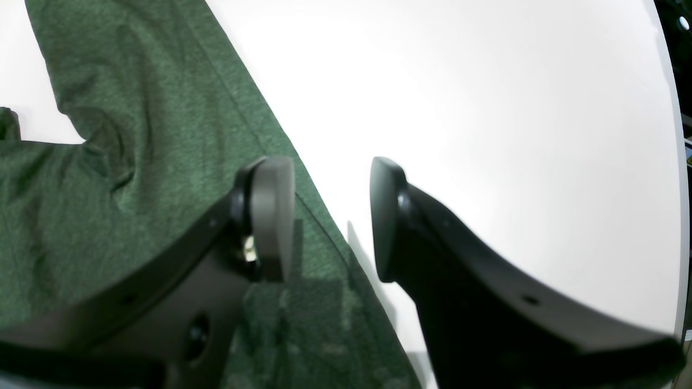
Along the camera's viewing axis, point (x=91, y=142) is 0.20 metres out.
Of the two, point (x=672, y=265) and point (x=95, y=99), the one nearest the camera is point (x=95, y=99).
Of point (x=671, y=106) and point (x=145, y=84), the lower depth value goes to point (x=145, y=84).
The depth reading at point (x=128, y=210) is 0.20 metres.
